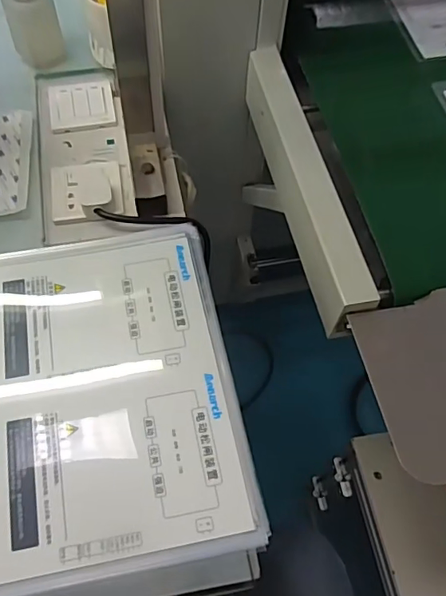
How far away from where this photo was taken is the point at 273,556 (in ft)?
1.758

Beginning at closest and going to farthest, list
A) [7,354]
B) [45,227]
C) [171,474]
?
1. [171,474]
2. [7,354]
3. [45,227]

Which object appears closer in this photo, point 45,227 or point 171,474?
point 171,474

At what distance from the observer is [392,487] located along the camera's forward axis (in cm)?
75.1

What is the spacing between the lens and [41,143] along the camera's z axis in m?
0.667

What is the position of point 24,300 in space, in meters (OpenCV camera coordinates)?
(-0.181, 0.003, 0.451)

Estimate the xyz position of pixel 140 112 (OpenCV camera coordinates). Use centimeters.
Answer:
(-10.1, -22.3, 62.6)

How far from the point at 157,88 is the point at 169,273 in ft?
0.884

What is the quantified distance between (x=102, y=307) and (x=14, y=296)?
0.270 ft

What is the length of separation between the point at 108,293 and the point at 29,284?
75 mm

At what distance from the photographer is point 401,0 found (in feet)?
2.762

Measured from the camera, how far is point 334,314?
55.6 cm

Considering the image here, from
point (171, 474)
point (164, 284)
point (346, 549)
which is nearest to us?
point (171, 474)

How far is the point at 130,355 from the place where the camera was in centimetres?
43.3

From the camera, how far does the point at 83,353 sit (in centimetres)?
43.1

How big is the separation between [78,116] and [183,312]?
395 millimetres

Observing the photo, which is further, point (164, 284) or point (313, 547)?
point (313, 547)

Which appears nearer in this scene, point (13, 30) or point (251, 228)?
point (13, 30)

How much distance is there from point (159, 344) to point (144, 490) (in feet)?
0.403

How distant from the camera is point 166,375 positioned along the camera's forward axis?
424mm

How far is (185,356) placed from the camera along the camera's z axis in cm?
43.4

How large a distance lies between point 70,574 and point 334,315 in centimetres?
35.8

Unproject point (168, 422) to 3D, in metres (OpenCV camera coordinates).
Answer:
(-0.045, 0.101, 0.403)
